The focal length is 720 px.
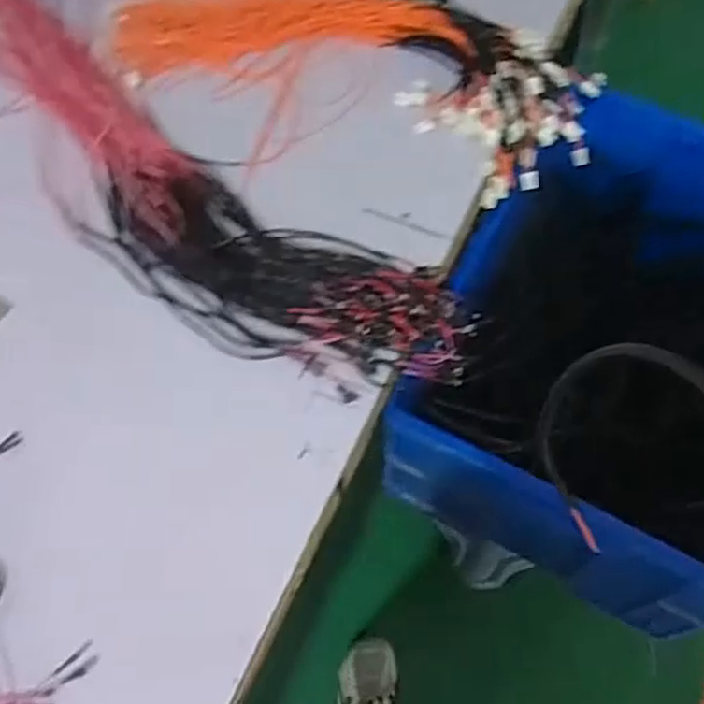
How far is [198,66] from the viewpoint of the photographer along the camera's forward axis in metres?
0.874

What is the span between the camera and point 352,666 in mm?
1202

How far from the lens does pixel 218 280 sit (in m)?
0.722

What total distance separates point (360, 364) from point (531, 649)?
0.681 meters

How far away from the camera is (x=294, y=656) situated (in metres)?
1.182

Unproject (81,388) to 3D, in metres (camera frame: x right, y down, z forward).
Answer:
(-0.254, 0.034, 0.684)

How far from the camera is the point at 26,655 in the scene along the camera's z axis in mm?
609

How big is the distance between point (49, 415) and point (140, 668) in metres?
0.245

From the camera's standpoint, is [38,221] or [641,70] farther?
[641,70]

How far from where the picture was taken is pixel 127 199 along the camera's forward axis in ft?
2.537

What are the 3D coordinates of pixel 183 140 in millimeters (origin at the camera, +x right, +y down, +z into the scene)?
(-191, -240, 815)

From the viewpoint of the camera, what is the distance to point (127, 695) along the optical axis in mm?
655

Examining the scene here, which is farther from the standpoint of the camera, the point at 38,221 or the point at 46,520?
the point at 38,221

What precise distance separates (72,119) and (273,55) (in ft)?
0.816

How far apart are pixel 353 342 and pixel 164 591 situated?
0.298 meters

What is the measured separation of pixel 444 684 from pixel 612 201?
0.781 metres

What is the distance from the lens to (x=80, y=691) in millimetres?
630

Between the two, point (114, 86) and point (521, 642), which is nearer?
point (114, 86)

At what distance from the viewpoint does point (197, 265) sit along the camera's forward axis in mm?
729

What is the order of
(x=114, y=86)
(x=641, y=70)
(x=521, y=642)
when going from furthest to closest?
(x=641, y=70) → (x=521, y=642) → (x=114, y=86)

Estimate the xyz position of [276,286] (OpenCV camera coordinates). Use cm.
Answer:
(-7.3, -6.4, 69.8)

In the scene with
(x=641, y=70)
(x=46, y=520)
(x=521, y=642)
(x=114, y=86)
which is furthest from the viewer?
(x=641, y=70)

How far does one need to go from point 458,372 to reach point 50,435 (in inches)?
15.03
